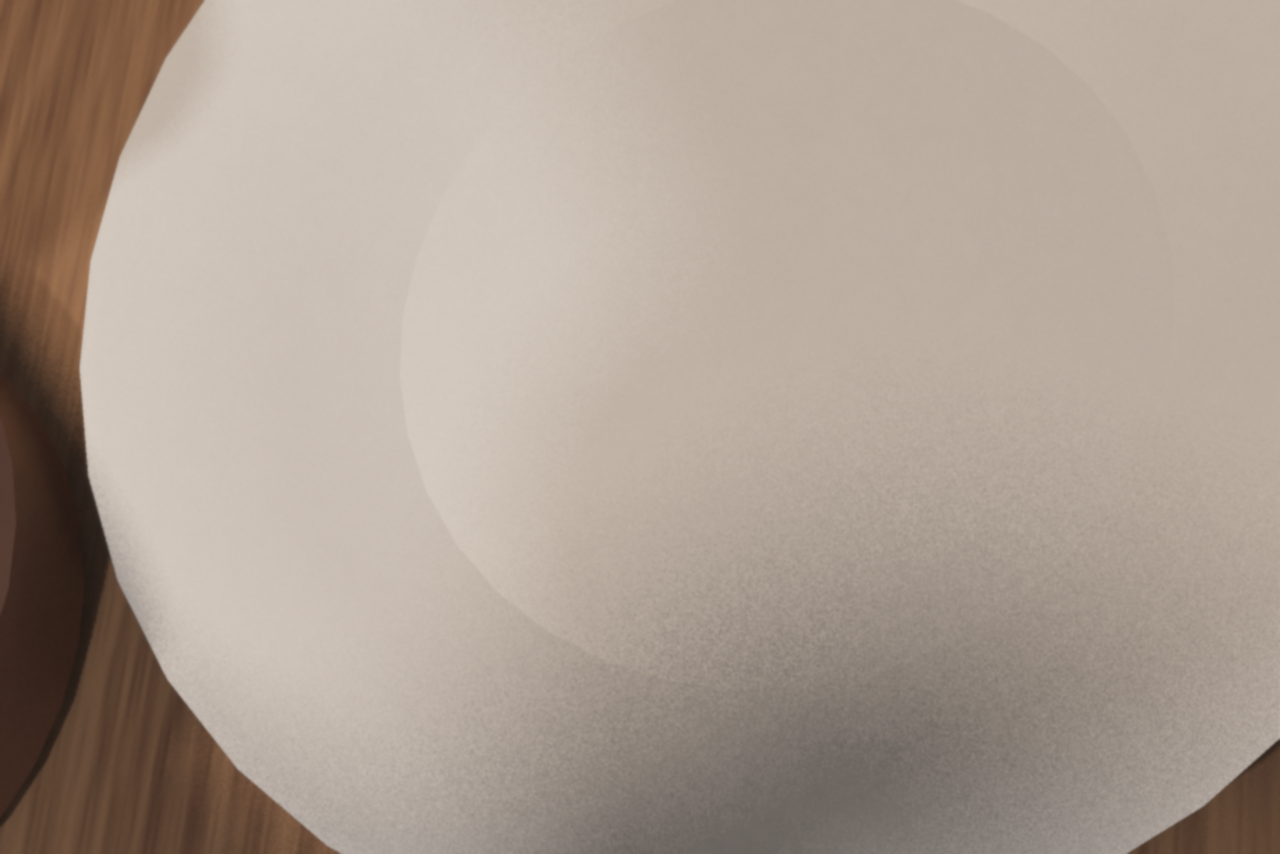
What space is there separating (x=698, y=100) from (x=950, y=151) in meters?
0.044

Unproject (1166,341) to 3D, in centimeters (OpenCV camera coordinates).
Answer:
(8.0, -1.3, 44.6)

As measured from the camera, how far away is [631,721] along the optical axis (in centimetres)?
43.8

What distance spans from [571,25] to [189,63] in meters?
0.064

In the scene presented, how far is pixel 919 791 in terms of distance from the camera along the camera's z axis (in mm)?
417

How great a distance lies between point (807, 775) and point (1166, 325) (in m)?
0.090

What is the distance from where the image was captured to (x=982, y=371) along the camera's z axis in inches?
17.75

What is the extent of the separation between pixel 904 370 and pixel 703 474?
0.035 m

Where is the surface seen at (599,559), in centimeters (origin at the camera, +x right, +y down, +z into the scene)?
(-0.6, 2.1, 45.3)

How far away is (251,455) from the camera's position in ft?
1.517

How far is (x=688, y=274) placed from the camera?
469 millimetres

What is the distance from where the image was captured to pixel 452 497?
1.517 ft

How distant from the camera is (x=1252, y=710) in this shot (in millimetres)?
401

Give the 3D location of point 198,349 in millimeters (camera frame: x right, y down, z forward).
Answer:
(-71, -12, 468)

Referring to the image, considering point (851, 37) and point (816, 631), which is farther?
point (851, 37)

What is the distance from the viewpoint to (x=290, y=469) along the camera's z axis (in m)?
0.463

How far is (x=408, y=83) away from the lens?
489 millimetres

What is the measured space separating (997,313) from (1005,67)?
0.044 m

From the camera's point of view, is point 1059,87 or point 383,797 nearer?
point 383,797

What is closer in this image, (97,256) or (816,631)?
(816,631)

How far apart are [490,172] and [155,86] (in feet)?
0.186
